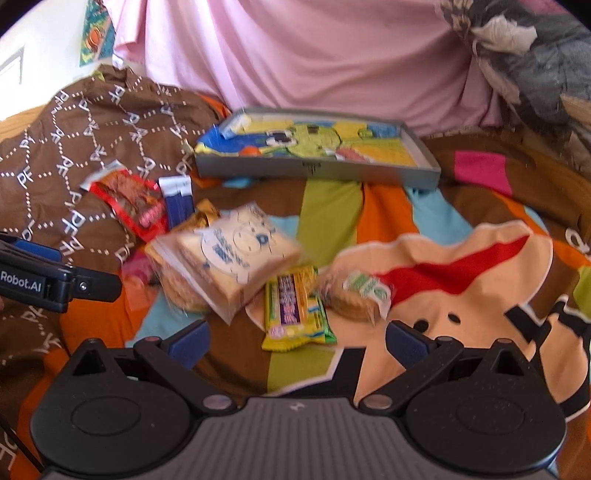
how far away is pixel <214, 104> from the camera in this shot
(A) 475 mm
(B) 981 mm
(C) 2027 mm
A
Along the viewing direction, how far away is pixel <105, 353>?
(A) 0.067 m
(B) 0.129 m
A
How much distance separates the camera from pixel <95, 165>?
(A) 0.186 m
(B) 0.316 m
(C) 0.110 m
B
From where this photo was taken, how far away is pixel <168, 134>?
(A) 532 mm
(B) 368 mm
B
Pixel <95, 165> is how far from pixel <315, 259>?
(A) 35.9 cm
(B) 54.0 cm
A
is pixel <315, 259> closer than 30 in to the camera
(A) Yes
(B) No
A
